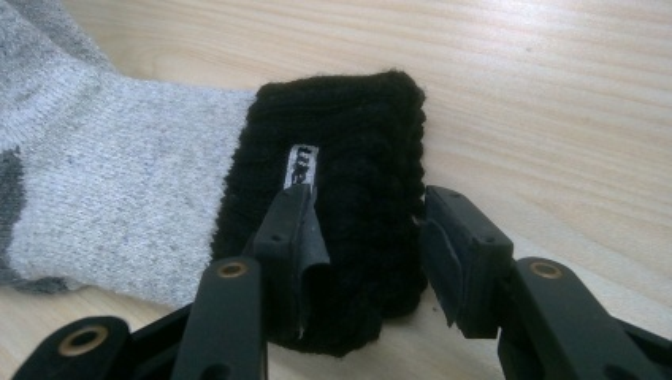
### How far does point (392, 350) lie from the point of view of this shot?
11.4 cm

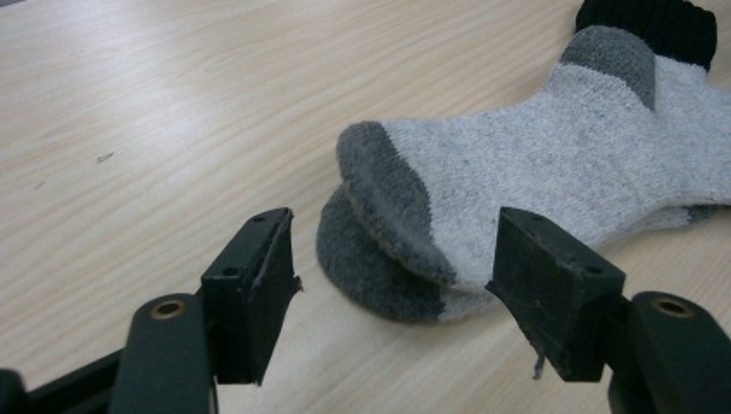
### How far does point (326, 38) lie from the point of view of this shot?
26.7 cm

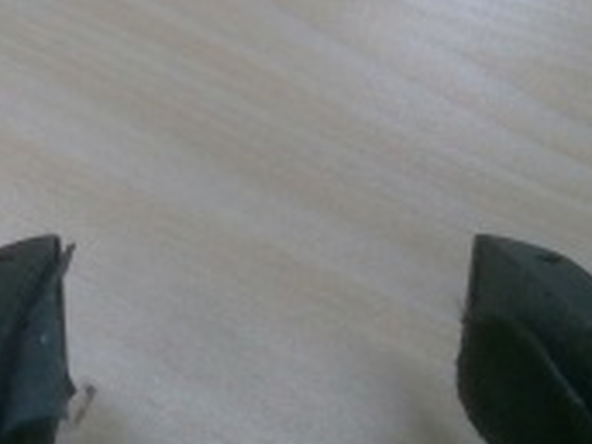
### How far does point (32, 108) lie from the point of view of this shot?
16.2 cm

